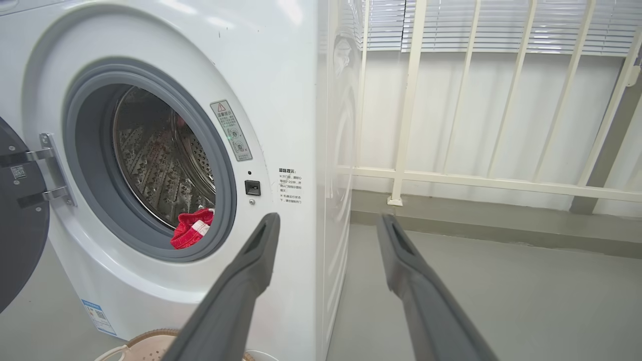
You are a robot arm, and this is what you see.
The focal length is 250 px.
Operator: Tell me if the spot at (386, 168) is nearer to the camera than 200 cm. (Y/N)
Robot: Y
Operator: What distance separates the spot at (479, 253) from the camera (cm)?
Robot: approximately 100.5 cm
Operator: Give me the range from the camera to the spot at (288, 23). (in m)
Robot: approximately 0.248 m
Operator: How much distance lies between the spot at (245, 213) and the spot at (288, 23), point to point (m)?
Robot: approximately 0.253 m
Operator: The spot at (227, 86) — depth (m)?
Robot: approximately 0.302 m
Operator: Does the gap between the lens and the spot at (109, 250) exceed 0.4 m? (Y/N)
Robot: Y
